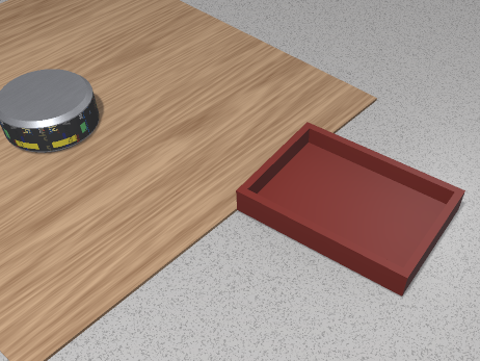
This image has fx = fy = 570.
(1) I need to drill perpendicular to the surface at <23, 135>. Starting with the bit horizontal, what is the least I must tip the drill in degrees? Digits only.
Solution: 0
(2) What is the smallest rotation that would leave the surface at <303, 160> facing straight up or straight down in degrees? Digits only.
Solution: 0
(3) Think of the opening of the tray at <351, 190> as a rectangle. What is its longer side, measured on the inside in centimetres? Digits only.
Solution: 14
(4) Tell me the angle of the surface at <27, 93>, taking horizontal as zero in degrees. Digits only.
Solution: 0
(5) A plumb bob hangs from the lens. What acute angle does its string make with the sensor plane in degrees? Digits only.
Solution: 44
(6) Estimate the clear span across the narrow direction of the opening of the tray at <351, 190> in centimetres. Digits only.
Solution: 9
